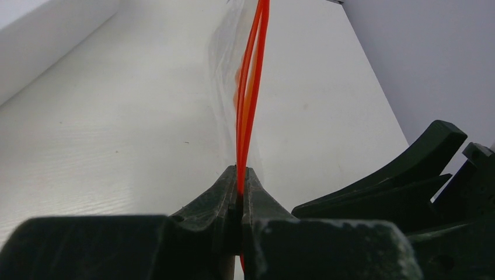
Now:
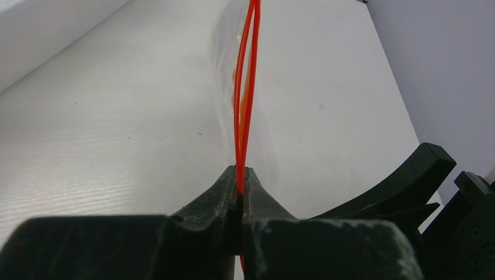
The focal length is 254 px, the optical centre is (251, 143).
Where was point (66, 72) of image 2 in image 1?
[49, 92]
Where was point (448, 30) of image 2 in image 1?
[420, 24]
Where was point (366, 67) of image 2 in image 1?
[346, 65]
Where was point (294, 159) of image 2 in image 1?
[282, 159]
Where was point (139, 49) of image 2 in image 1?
[121, 65]
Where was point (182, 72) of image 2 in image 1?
[165, 84]
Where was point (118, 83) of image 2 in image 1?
[102, 100]
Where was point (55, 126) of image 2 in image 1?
[42, 147]
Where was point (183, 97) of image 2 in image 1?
[168, 108]
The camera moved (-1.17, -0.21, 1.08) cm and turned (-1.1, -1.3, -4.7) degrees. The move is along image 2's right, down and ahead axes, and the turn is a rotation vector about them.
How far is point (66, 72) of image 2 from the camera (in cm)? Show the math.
Match in image 1: (49, 92)
Lens distortion: small
Without the rotation = (49, 92) rotated by (1.1, 1.3, 4.7) degrees = (62, 72)
Disparity in x = 62 - 66 = -4 px, too small to triangulate
Depth by eye ≈ 29.6 cm
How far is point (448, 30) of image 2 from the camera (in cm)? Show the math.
Match in image 1: (420, 24)
Lens distortion: small
Without the rotation = (420, 24) rotated by (1.1, 1.3, 4.7) degrees = (440, 31)
Disparity in x = 440 - 448 = -8 px, too small to triangulate
Depth by eye ≈ 61.9 cm
